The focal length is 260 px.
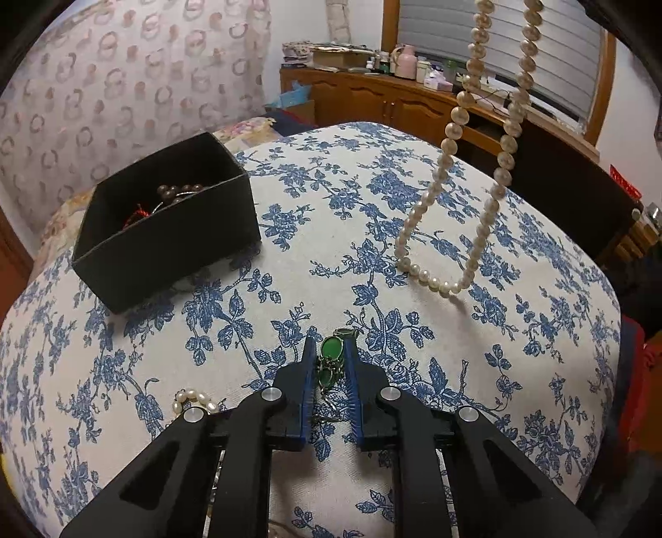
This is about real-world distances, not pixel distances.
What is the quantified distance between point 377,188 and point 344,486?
232 mm

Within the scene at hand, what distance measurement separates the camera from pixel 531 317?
145 millimetres

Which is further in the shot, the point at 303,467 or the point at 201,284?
the point at 201,284

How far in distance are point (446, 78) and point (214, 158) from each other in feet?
5.017

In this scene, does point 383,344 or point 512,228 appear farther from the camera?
point 512,228

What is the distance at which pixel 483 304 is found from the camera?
151 mm

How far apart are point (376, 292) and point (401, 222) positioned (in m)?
0.075

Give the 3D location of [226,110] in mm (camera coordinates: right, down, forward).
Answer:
(-813, -1326, 1525)

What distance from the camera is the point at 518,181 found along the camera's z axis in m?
0.530

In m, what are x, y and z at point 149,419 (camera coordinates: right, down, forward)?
(-0.100, 0.076, 0.099)

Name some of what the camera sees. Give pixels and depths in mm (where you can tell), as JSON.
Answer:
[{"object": "black box", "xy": [166, 244], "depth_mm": 131}, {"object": "floral cloth", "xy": [538, 331], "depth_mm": 136}, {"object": "green pendant", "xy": [332, 350], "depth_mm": 127}, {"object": "pearl necklace", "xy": [505, 161]}]

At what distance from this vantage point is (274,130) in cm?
102.7

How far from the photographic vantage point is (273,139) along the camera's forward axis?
38.30 inches

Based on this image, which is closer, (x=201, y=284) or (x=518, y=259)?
(x=201, y=284)

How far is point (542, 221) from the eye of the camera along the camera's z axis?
0.222m

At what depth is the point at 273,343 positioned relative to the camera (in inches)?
5.27

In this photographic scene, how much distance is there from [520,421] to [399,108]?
1.460 m

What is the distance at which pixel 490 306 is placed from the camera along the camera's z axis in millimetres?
149
